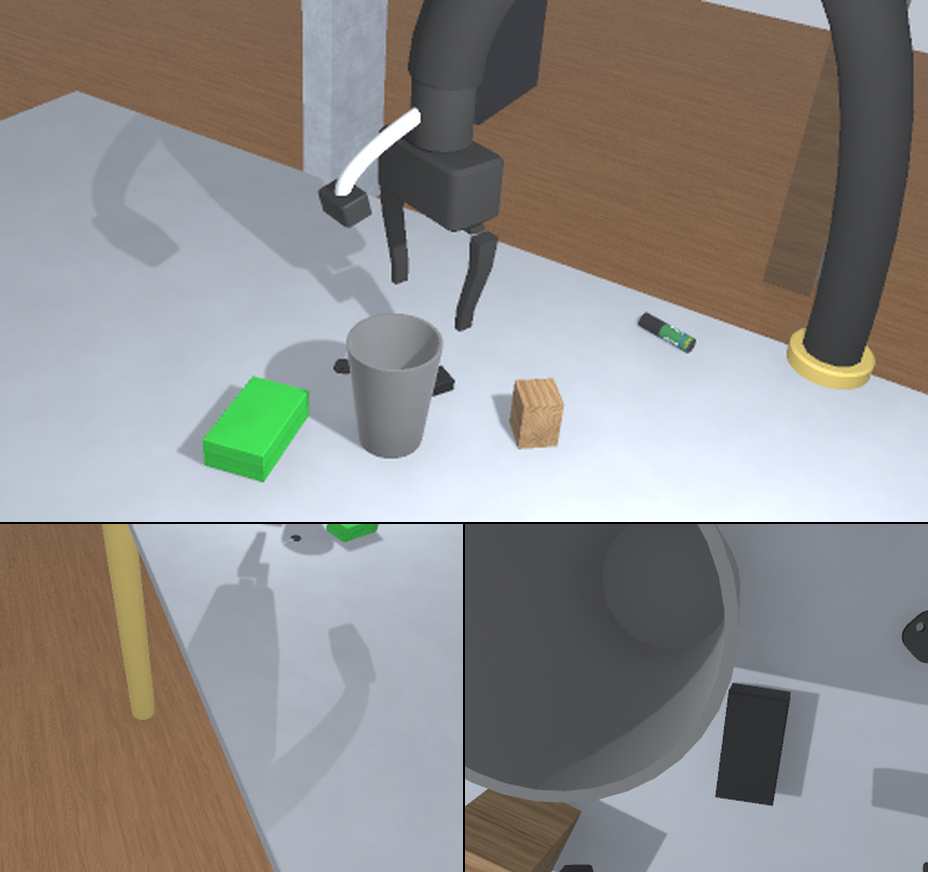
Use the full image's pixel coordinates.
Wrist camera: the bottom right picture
**Question:** What is the depth value of the cup at pixel (535, 598)?
a. 18.1 centimetres
b. 37.0 centimetres
**Answer:** a. 18.1 centimetres

**Question:** Distance from camera to the spot at (767, 707): does it exceed 40 centimetres?
a. Yes
b. No
**Answer:** b. No

**Question:** The spot at (765, 816) or the spot at (670, 704), which one's closer?
a. the spot at (670, 704)
b. the spot at (765, 816)
**Answer:** a. the spot at (670, 704)

